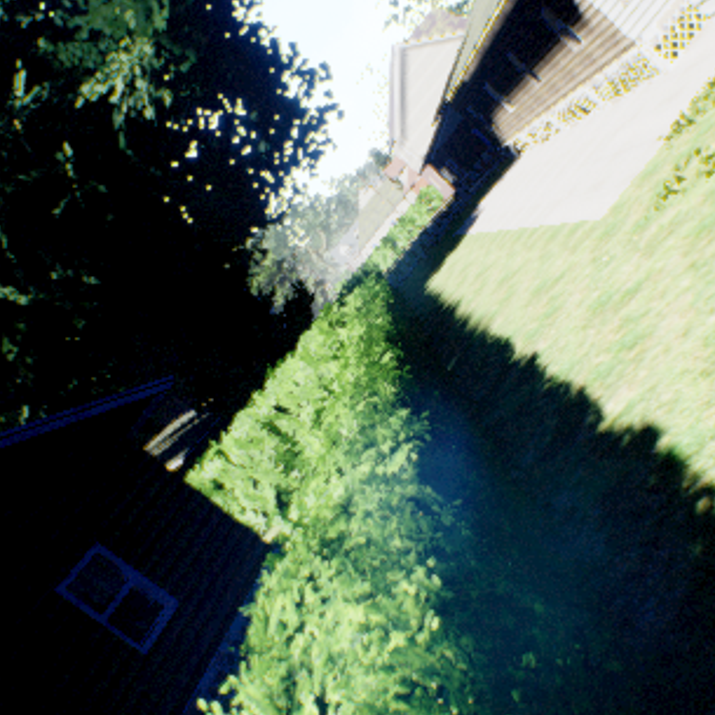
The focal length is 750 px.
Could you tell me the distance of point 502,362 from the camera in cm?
1341

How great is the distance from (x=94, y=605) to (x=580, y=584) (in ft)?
41.2

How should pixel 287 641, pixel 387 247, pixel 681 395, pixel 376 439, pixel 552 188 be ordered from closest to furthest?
pixel 287 641 < pixel 376 439 < pixel 681 395 < pixel 552 188 < pixel 387 247

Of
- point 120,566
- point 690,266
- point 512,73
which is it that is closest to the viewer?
point 690,266

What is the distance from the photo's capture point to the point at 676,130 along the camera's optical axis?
14040mm

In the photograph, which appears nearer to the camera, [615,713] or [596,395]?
[615,713]

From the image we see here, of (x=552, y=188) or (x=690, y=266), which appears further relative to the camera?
(x=552, y=188)

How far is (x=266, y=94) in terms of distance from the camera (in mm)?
33616

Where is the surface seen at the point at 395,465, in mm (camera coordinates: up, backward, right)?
(-758, -5269, 273)

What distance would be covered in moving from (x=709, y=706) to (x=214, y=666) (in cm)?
862

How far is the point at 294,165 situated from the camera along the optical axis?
114ft

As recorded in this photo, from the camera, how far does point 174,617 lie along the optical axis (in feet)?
38.2

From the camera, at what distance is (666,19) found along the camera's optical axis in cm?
1859

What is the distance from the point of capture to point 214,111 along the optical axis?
36.4 metres

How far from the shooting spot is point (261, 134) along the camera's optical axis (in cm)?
3457

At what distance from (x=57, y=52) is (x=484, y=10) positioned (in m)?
18.7

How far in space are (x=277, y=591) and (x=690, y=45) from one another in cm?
1883

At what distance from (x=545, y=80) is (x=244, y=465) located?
16259 mm

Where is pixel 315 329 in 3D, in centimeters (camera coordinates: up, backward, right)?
(82, -2182, -118)

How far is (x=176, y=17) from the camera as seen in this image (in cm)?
2612

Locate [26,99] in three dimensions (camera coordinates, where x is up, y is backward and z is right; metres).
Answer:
(10.05, -29.87, -12.81)

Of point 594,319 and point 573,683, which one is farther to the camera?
point 594,319

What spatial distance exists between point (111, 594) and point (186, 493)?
363 centimetres
